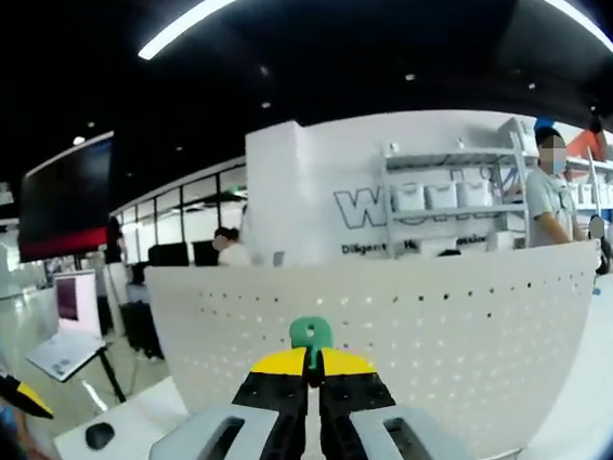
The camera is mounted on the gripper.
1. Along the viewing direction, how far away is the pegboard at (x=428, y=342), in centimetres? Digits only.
18.9
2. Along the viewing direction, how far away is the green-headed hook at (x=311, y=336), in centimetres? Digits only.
12.1
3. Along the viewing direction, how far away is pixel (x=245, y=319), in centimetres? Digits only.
26.5
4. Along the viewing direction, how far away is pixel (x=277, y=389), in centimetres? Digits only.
6.5
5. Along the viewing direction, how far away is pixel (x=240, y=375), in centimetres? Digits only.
27.5
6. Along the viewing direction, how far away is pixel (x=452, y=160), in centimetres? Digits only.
202.2
